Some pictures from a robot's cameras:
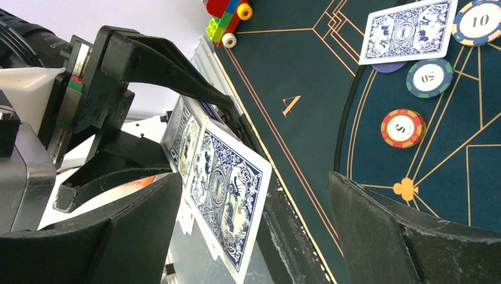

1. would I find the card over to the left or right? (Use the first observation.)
Right.
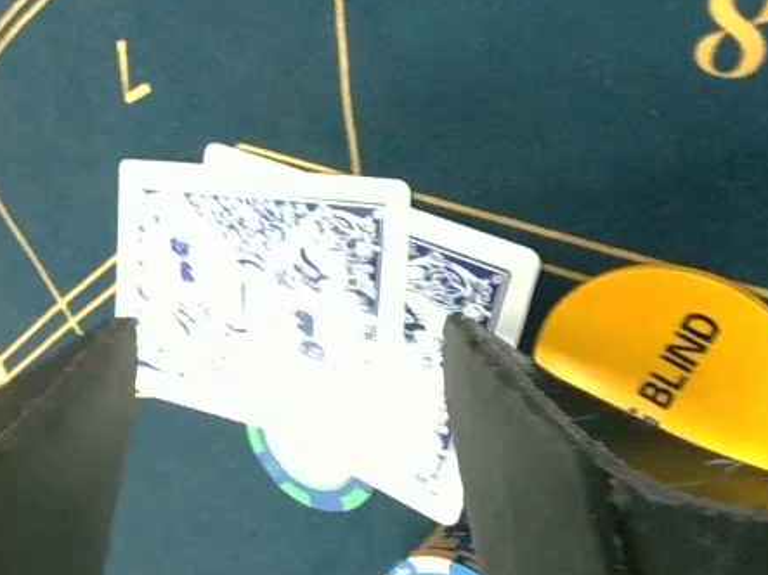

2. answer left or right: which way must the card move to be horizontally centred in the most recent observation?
Right.
